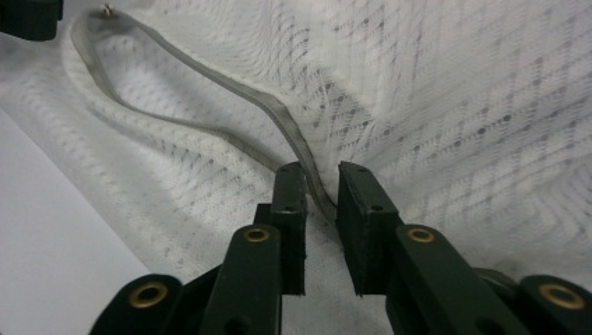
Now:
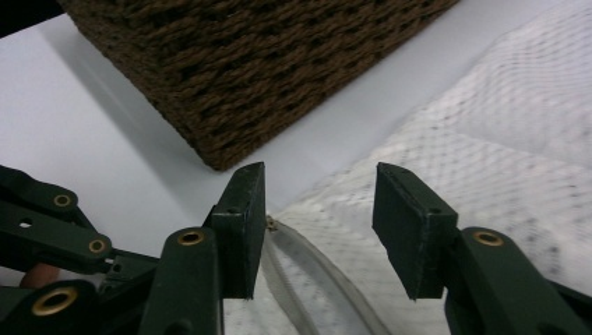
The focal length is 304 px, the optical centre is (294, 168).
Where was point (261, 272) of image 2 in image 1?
[82, 45]
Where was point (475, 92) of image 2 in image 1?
out of view
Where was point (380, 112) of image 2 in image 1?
out of view
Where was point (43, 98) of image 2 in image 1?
out of view
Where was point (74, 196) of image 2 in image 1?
out of view
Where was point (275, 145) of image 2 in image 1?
out of view
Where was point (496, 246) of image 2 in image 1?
on the gripper
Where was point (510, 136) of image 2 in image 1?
out of view
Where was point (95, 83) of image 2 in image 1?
out of view
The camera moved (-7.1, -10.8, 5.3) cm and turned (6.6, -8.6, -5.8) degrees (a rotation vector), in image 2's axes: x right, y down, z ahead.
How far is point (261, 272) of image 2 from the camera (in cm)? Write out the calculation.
Match in image 1: (82, 45)
Lens distortion: small
Without the rotation = (82, 45) rotated by (-6.6, 8.6, 5.8) degrees = (160, 76)
Parallax in y = 76 - 272 = -196 px
Pixels from centre = 76 - 168 = -92 px
Depth = (focal length * move down - pixels from centre * move ahead) / parallax = (304 * (-10.8) - (-92) * 5.3) / (-196) = (-3283.2 - (-487.6)) / (-196) = -2795.6 / (-196) = 14.3 cm
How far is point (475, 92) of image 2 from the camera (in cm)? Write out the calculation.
Match in image 1: out of view, so can't triangulate
Depth: about 18.8 cm
